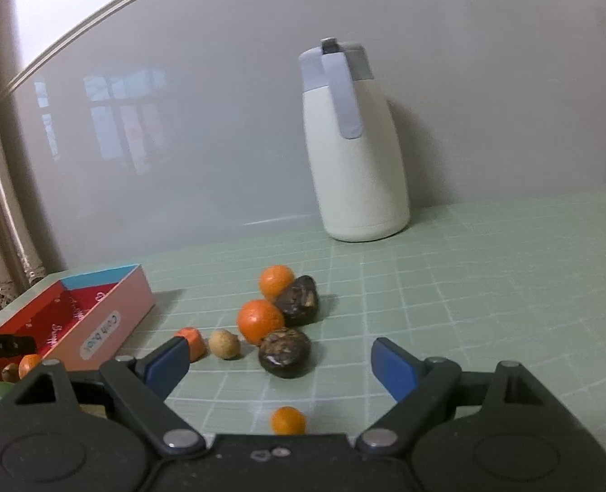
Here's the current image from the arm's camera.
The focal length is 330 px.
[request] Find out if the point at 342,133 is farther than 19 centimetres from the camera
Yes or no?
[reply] Yes
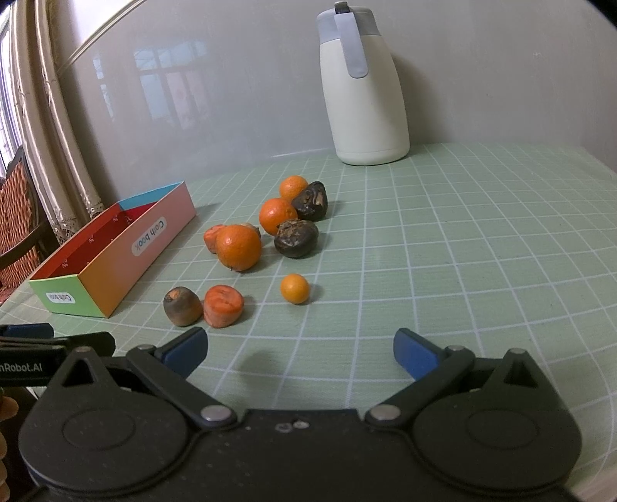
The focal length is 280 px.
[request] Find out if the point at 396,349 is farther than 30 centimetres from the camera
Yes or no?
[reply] No
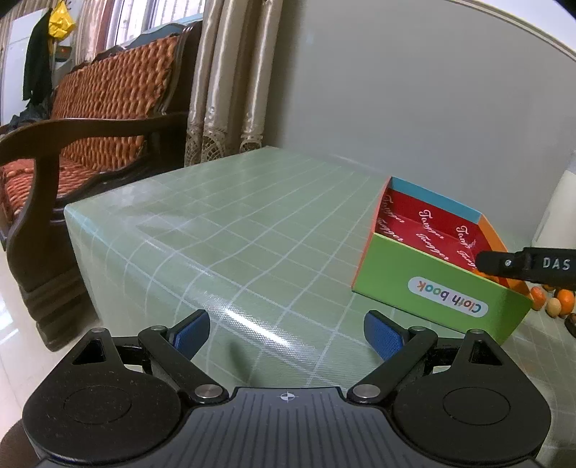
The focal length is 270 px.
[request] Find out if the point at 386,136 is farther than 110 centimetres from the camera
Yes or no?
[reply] No
